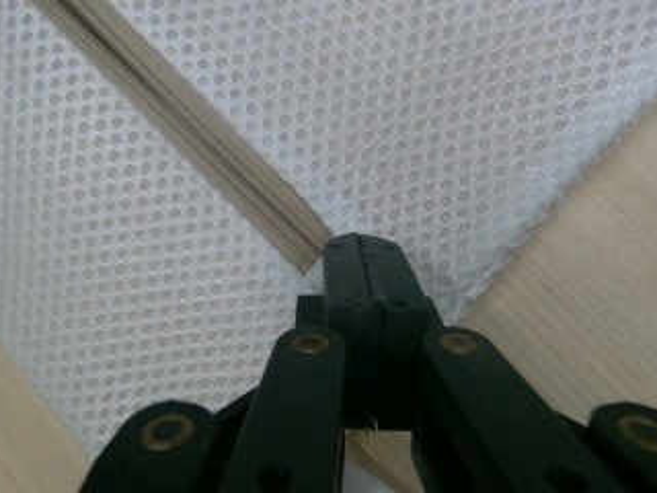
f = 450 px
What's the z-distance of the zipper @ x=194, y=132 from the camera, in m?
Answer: around 0.120 meters
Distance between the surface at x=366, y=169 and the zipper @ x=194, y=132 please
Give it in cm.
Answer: around 4.8 centimeters
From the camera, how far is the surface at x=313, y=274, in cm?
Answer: around 10.3 centimeters
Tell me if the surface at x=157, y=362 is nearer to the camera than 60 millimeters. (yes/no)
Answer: no
